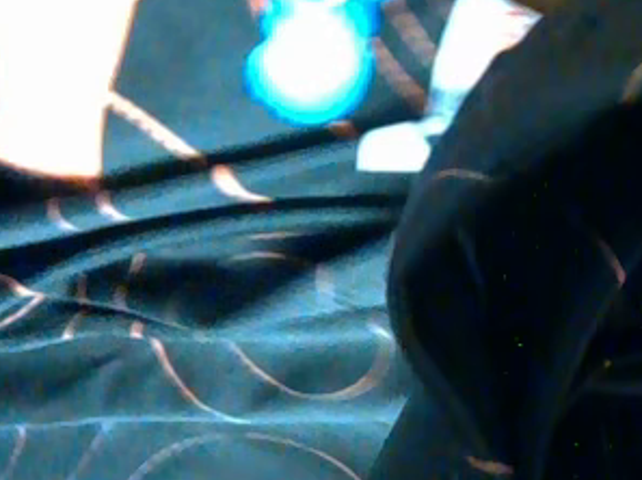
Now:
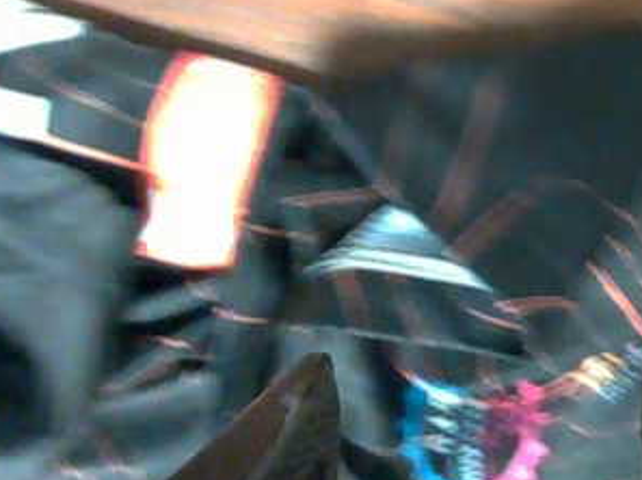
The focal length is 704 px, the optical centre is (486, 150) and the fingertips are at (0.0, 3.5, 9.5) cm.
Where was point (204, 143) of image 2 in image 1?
[64, 0]
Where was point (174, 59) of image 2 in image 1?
out of view
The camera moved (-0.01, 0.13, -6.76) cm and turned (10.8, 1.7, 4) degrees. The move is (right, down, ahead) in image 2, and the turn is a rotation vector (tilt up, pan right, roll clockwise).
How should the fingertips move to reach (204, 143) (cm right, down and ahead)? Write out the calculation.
Match in image 1: (64, 0)
Lens distortion: small
Without the rotation = (64, 0) rotated by (-10.8, -1.7, -4) degrees = (38, 164)
Shift in x = 38 - 204 = -166 px
Pixels from centre = 38 - 486 = -448 px
Depth = (focal length × move right - pixels from centre × move ahead) / shift = (704 × (-0.01) - (-448) × (-6.76)) / (-166) = (-7.04 - 3028.48) / (-166) = -3035.52 / (-166) = 18.3 cm
Right of the camera = (x - centre x) × depth / focal length = (204 - 486) × 18.3 / 704 = -7.3 cm
Down from the camera = (y - centre y) × depth / focal length = (143 - 150) × 18.3 / 704 = -0.2 cm
Offset = (right, down, depth) - fingertips = (-7.3, -0.2, 18.3) - (0.0, 3.5, 9.5) = (-7.3, -3.7, 8.8) cm
Between the fingers? no
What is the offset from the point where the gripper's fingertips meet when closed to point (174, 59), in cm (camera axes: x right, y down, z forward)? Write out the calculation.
Match in image 1: out of view, so can't triangulate
Estimated depth ≈ 18.8 cm
Right of the camera = (x - centre x) × depth / focal length = (174 - 486) × 18.8 / 704 = -8.3 cm
Down from the camera = (y - centre y) × depth / focal length = (59 - 150) × 18.8 / 704 = -2.4 cm
Offset = (right, down, depth) - fingertips = (-8.3, -2.4, 18.8) - (0.0, 3.5, 9.5) = (-8.3, -5.9, 9.3) cm
Between the fingers? no
